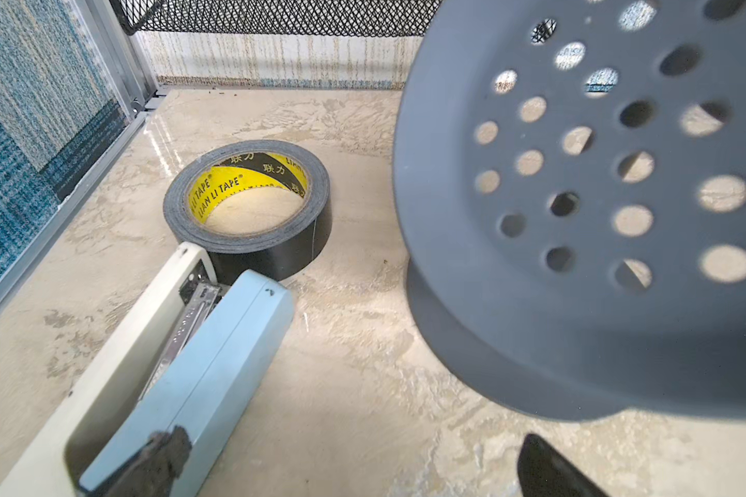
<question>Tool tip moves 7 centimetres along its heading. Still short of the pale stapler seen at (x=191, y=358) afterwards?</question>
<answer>no</answer>
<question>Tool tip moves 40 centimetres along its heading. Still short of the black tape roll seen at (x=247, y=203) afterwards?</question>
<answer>no</answer>
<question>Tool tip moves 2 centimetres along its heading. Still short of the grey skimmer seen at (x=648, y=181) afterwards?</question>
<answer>no</answer>
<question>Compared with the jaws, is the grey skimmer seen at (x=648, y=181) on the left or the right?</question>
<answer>right</answer>
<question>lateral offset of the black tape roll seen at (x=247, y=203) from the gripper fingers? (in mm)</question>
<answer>left 77 millimetres</answer>
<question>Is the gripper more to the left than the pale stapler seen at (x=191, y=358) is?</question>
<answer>no</answer>
